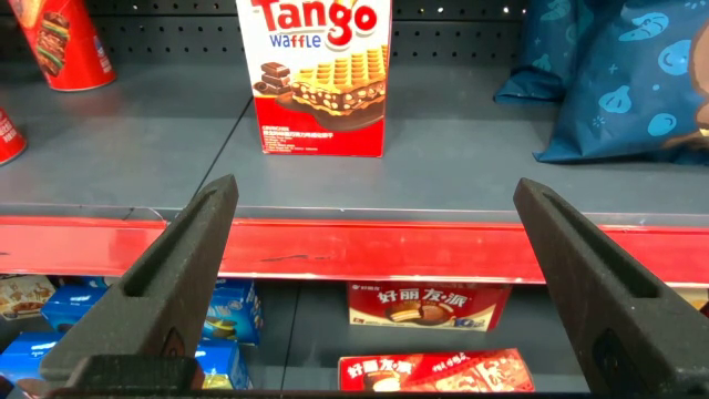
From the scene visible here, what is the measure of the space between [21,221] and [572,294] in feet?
1.123

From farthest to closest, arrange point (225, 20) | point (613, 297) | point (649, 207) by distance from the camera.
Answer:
point (225, 20), point (649, 207), point (613, 297)

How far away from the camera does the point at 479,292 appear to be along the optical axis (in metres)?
0.599

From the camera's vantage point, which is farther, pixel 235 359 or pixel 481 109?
pixel 235 359

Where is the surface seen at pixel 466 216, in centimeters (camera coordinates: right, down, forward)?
(8.0, 1.3, 25.5)

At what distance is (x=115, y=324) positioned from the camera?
6.8 cm

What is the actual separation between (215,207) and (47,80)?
1.675ft

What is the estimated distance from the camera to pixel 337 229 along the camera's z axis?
0.259m

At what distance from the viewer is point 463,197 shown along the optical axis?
0.870ft

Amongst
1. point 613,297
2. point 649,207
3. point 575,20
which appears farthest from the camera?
point 575,20

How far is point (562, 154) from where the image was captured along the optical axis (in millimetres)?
291

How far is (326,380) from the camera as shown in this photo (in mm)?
584

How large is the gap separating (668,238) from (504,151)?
0.129m

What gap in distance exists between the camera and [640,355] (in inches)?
2.73

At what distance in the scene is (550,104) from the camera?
15.23 inches

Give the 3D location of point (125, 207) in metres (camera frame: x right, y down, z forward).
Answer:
(-0.169, 0.007, 0.266)

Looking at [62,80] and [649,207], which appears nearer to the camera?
[649,207]

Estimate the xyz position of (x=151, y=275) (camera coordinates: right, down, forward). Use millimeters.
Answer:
(-46, 18, 82)

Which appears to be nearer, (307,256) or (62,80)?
(307,256)

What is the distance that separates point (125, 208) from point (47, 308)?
468 mm

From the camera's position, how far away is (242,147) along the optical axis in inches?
12.84

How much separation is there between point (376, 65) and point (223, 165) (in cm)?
14.9
